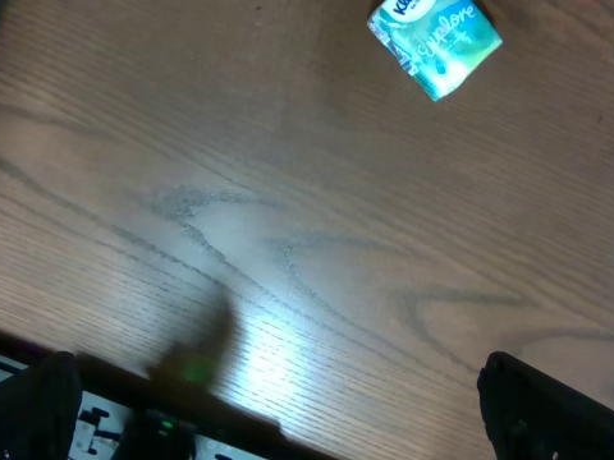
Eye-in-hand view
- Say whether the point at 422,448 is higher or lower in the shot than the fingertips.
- Lower.
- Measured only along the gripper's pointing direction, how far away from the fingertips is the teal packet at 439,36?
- 22.6 cm.
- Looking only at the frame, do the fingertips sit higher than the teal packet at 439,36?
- No.
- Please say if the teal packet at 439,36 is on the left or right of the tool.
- Right.
